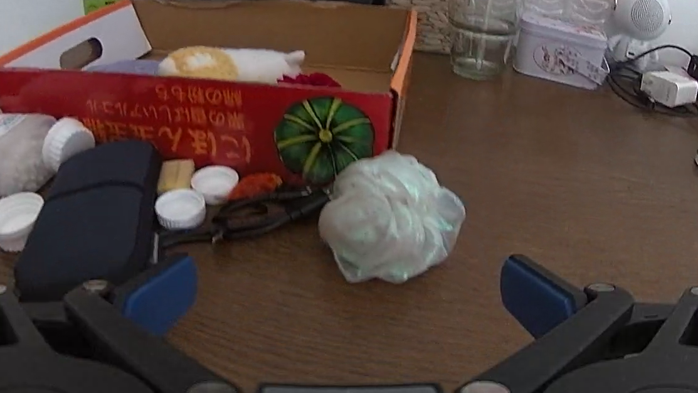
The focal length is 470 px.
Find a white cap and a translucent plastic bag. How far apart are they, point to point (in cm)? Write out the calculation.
White cap: at (179, 208), depth ≈ 25.6 cm
Translucent plastic bag: at (388, 221), depth ≈ 20.7 cm
Gap in the image plane ≈ 11.6 cm
Depth gap = 25.6 - 20.7 = 4.9 cm
Distance = √(gap in the image plane² + depth gap²) = √(11.6² + 4.9²) = 12.6 cm
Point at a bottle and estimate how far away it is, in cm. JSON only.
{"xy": [591, 6], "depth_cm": 53.3}
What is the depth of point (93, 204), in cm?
21.4
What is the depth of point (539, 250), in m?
0.251
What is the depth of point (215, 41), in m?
0.502
